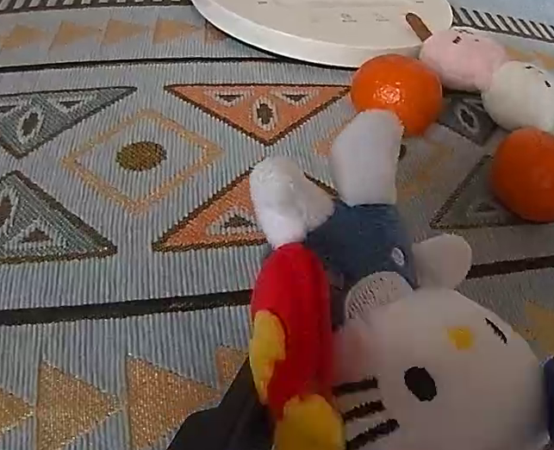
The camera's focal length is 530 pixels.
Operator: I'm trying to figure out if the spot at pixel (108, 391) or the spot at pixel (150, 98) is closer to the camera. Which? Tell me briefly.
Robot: That would be the spot at pixel (108, 391).
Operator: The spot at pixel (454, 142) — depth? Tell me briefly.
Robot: It's about 22.9 cm away.
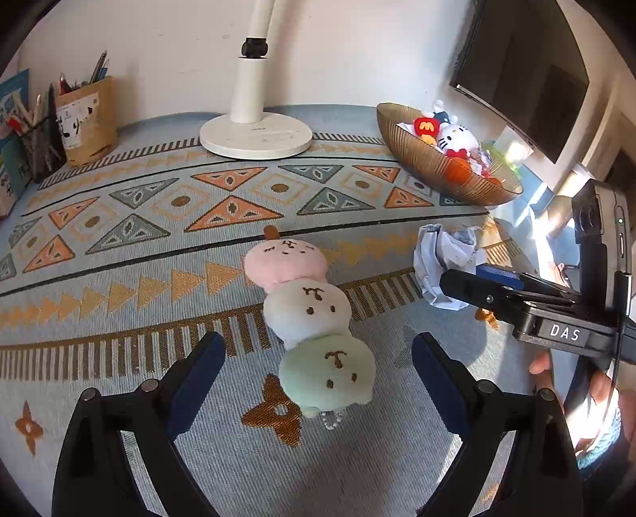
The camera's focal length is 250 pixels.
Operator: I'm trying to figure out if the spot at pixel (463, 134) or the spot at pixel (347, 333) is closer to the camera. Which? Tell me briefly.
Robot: That would be the spot at pixel (347, 333).
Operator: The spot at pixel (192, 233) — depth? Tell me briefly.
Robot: It's about 18.2 cm away.
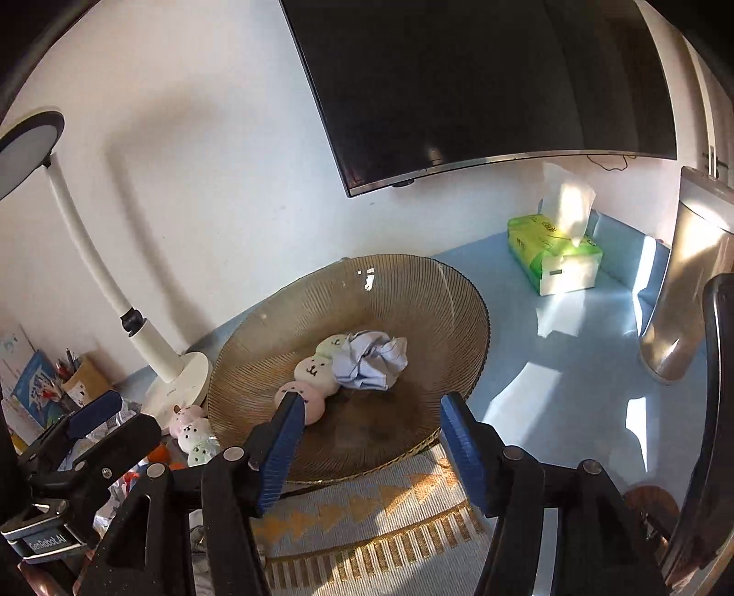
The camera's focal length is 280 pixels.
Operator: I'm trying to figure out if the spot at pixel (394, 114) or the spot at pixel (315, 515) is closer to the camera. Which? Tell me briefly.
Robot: That would be the spot at pixel (315, 515).
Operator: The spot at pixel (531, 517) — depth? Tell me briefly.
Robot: It's about 4.6 cm away.
